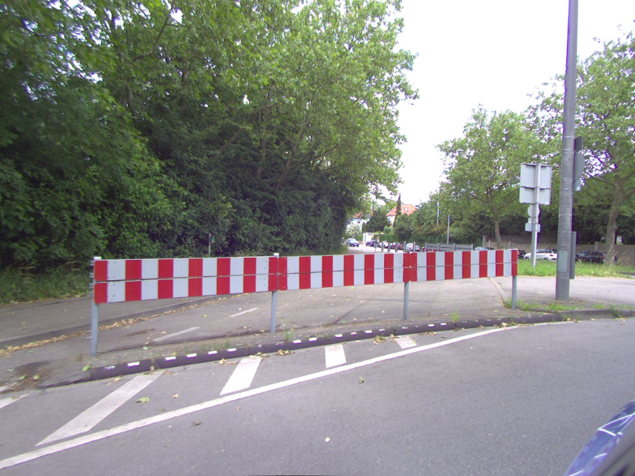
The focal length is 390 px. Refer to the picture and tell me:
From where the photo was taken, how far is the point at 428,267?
284 inches

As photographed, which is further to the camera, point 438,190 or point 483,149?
point 438,190

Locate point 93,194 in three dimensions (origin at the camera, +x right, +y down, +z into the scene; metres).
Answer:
(-5.24, -0.98, 8.93)

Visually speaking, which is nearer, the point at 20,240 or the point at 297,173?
the point at 20,240

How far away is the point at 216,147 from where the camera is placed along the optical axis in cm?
1523

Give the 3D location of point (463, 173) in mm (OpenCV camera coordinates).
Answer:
(13516, -5722, 37333)

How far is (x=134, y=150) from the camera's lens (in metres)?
9.45

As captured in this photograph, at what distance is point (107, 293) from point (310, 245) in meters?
18.4

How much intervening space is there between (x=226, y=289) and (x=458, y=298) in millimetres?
6281

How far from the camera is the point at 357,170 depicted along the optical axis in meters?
30.6

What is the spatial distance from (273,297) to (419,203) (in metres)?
68.1

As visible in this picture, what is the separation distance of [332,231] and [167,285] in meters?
21.6

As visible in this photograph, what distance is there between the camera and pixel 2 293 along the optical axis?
7.04 meters

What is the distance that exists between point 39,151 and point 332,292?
776 cm

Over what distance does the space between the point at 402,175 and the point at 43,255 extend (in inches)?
971

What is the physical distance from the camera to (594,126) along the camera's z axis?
23293 mm

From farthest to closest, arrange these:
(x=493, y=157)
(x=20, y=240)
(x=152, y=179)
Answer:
1. (x=493, y=157)
2. (x=152, y=179)
3. (x=20, y=240)

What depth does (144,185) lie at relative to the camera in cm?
1038

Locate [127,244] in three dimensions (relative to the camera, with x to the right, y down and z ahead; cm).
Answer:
(-495, 16, 1000)

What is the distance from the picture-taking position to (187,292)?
5.27m

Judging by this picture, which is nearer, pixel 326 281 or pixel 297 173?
pixel 326 281

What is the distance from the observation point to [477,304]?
854 centimetres

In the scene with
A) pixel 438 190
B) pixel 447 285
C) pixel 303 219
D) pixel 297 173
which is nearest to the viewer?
pixel 447 285
